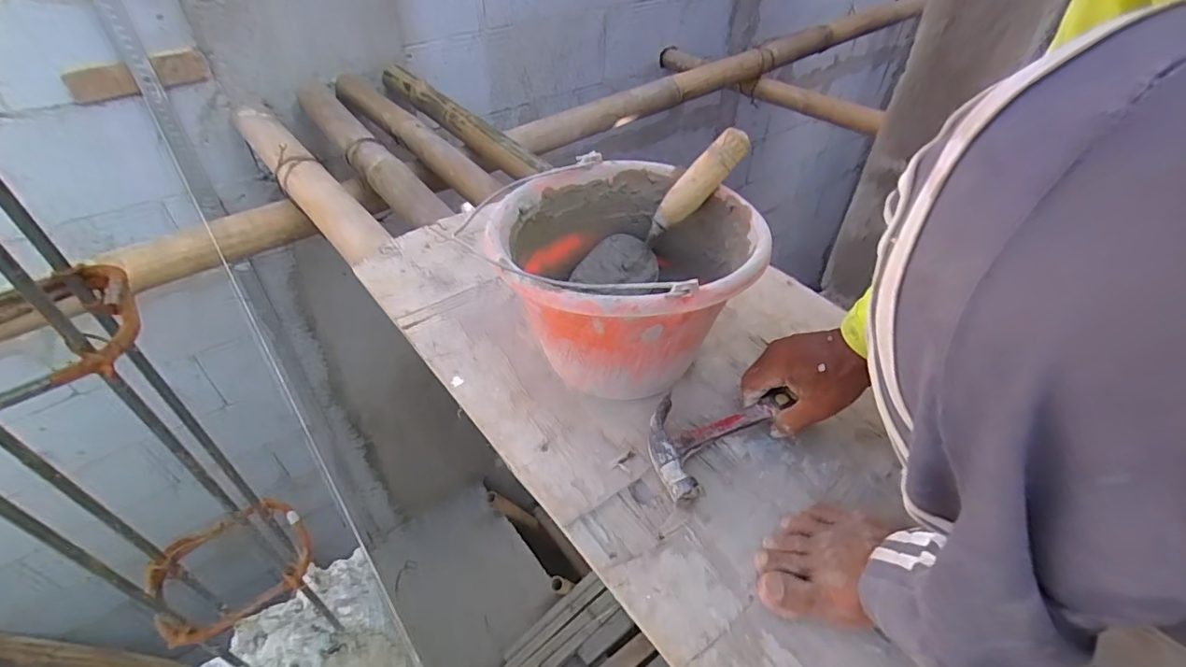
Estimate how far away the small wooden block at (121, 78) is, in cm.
106.6
